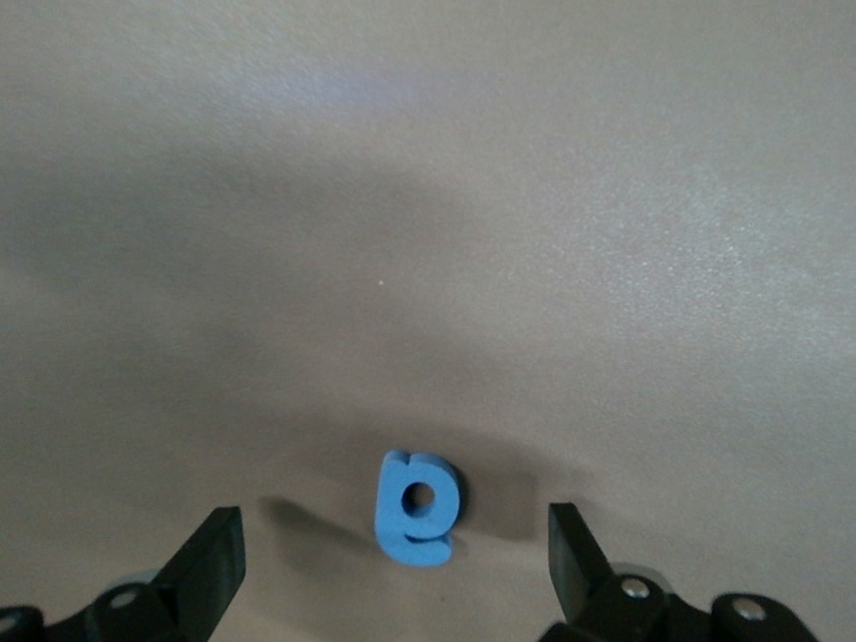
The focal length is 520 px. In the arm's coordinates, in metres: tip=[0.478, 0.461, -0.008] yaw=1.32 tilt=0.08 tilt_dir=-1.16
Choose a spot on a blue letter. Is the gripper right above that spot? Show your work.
Blue letter: pixel (411, 531)
Spot straight below the gripper: (397, 511)
Offset right in the image ≈ 0.006 m
Offset up in the image ≈ 0.001 m
Image right, in the arm's axes = (cos(yaw), sin(yaw)) = (cos(1.32), sin(1.32)) = (0.248, 0.969)
Image up, in the arm's axes = (-sin(yaw), cos(yaw)) = (-0.969, 0.248)
Move = offset right × image right + offset up × image up = 0.006 × (0.248, 0.969) + 0.001 × (-0.969, 0.248) = (0.001, 0.006) m
Target = tip + move = (0.478, 0.461) + (0.001, 0.006) = (0.479, 0.467) m
Length of the move = √(0.001² + 0.006²) = 0.006 m
Lined up (within 0.02 m)? 0.006 < 0.02, so yes
